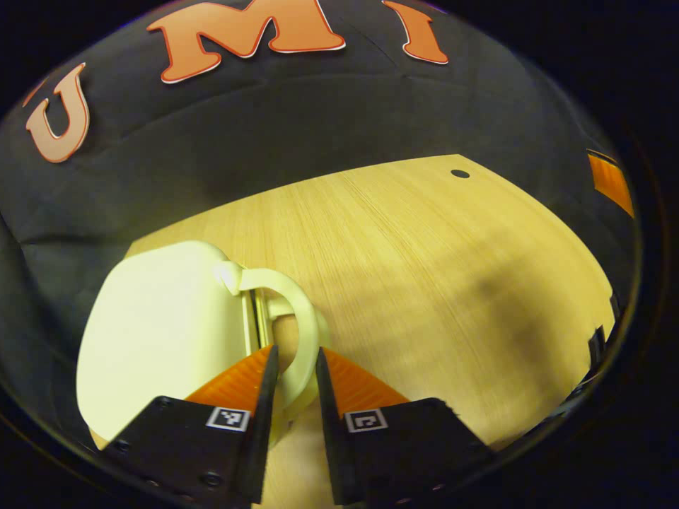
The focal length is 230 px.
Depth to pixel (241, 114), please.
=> Somewhere near 13.4 in.
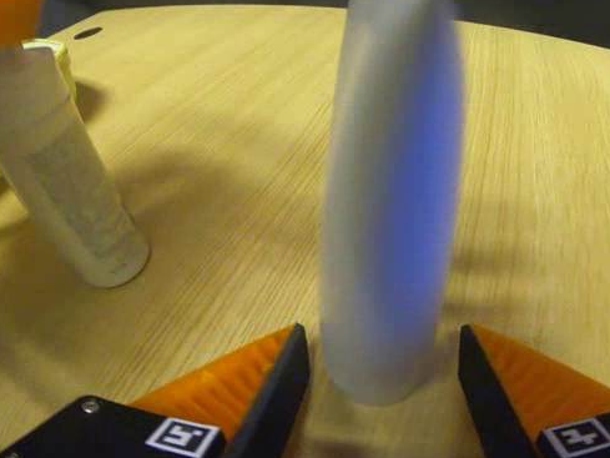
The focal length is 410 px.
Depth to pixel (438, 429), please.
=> Somewhere near 5.2 in.
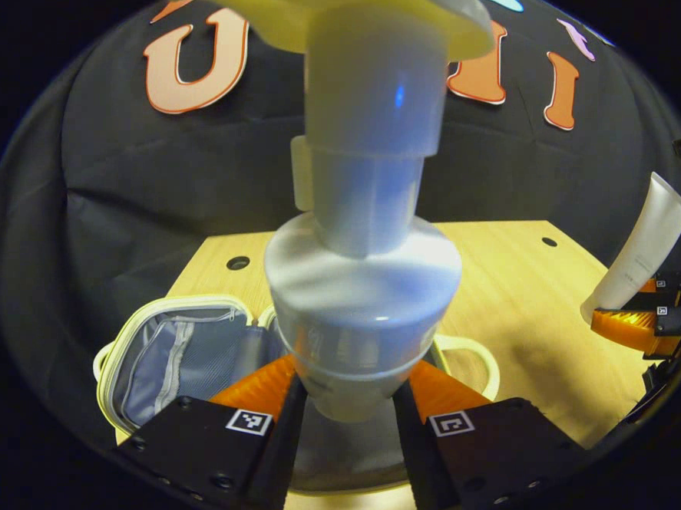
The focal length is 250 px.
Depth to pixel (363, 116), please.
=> Somewhere near 1.6 in.
